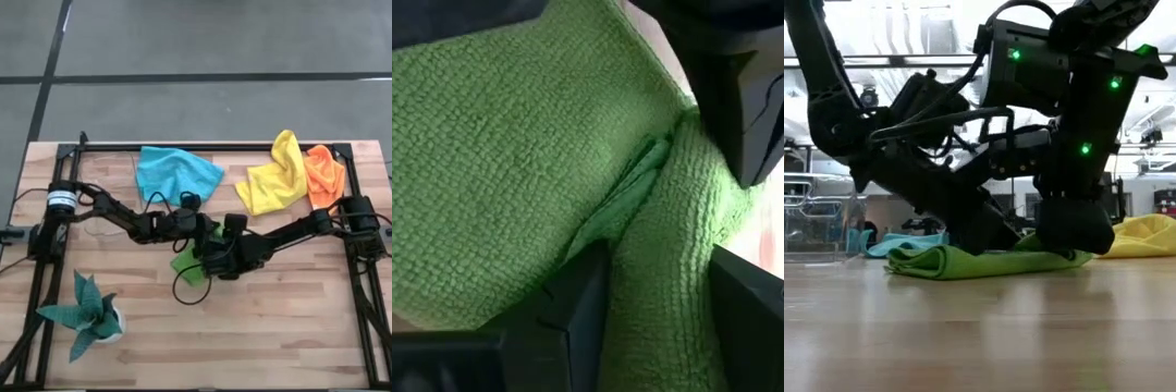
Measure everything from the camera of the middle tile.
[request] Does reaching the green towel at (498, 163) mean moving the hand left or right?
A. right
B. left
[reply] B. left
